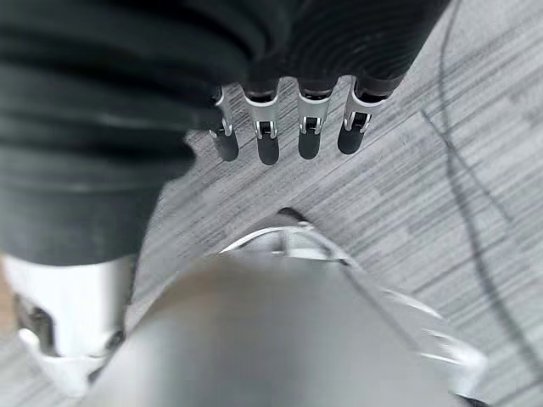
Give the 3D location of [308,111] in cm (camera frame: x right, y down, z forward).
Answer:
(3.0, -6.2, 15.9)

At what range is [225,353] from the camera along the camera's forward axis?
0.109 meters

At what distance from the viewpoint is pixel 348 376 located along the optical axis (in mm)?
109

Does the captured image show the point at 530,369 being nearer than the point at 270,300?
No

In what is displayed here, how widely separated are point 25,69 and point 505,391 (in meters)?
0.829

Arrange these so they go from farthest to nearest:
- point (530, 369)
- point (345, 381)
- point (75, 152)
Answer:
point (530, 369)
point (345, 381)
point (75, 152)

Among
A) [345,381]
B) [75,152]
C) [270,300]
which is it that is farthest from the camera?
[270,300]

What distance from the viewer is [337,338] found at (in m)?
0.129

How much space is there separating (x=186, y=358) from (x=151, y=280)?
0.640m

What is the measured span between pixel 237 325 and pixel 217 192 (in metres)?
0.560

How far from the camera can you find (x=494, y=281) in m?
0.550

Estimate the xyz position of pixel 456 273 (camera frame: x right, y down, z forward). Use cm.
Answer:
(41.7, 12.0, 56.3)

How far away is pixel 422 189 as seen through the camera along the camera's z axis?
1.905 feet

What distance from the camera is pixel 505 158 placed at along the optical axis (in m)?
0.555

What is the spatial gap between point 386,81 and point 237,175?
1.856ft

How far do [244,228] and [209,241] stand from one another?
0.094 metres

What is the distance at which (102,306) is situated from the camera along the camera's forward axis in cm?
8.4

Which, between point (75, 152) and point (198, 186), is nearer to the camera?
point (75, 152)

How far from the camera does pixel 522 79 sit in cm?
55.4

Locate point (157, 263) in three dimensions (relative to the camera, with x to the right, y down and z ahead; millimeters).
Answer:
(-256, 120, 687)

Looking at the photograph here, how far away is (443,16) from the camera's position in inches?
23.12

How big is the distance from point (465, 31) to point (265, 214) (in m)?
0.592

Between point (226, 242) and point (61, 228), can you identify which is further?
point (226, 242)
